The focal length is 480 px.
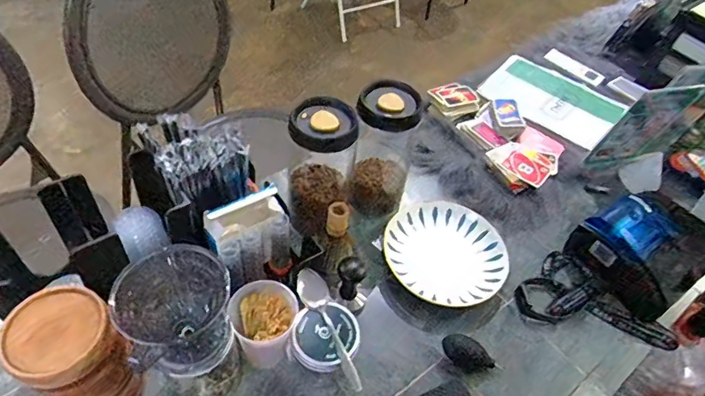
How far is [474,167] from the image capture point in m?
0.933

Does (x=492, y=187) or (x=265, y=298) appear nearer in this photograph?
(x=265, y=298)

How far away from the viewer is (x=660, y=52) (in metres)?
1.188

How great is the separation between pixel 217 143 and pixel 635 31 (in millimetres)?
1080

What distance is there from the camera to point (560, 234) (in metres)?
0.892

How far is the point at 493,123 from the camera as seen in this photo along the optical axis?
1.045 metres

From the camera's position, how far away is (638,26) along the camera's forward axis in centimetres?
116.3

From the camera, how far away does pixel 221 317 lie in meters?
0.568

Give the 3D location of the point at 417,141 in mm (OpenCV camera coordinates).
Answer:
(133, -117, 981)

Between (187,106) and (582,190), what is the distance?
105.2 centimetres

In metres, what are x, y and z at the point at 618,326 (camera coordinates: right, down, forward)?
(0.435, 0.211, 0.784)

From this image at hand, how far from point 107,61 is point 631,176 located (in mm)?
1317

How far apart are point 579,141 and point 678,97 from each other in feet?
0.851

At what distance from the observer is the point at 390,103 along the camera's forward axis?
2.399 ft

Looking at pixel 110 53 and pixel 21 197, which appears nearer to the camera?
pixel 21 197

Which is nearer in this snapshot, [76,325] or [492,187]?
[76,325]

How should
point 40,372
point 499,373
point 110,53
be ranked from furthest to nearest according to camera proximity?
point 110,53 > point 499,373 > point 40,372

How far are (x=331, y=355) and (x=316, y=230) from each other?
22.5cm

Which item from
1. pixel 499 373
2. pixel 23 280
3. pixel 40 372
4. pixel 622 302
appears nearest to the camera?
pixel 40 372

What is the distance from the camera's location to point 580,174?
1.035 meters

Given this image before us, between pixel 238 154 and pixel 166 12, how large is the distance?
777mm

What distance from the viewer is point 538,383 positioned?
0.697 metres

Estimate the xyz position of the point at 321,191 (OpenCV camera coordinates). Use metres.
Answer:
(-0.050, -0.010, 0.776)
